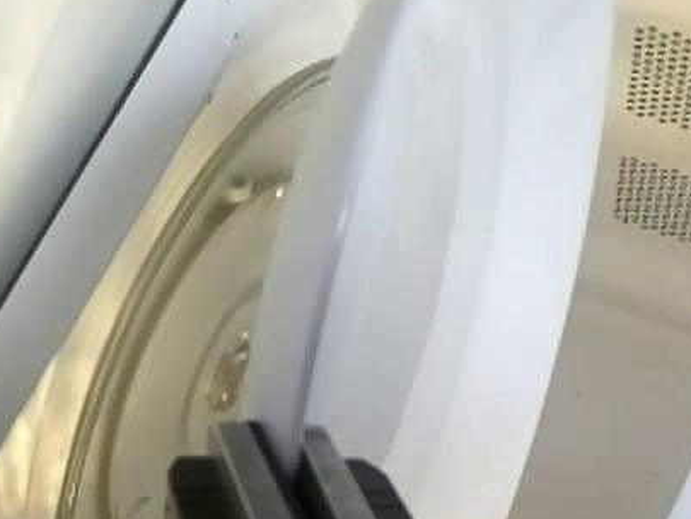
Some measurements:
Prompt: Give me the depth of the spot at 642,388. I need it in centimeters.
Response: roughly 61.3cm

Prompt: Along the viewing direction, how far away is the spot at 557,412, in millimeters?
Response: roughly 616mm

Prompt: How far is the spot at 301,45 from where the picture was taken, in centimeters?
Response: roughly 43.2cm

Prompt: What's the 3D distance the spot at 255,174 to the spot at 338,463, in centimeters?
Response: roughly 27.7cm

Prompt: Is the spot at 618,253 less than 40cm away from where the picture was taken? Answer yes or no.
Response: no

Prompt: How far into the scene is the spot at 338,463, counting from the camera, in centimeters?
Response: roughly 16.1cm

